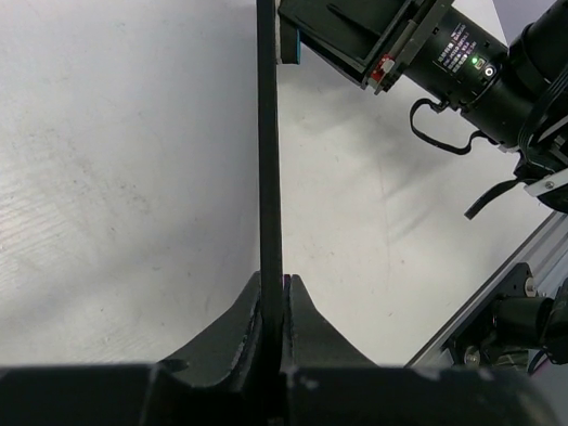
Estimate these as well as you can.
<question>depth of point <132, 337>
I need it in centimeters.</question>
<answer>29.0 centimeters</answer>
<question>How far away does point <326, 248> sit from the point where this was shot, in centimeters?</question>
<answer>39.2 centimeters</answer>
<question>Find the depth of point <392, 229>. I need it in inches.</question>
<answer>17.5 inches</answer>
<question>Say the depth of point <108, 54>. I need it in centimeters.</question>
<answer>30.8 centimeters</answer>
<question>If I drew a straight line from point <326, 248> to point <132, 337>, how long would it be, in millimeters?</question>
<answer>183 millimeters</answer>
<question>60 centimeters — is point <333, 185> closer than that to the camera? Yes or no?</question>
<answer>yes</answer>
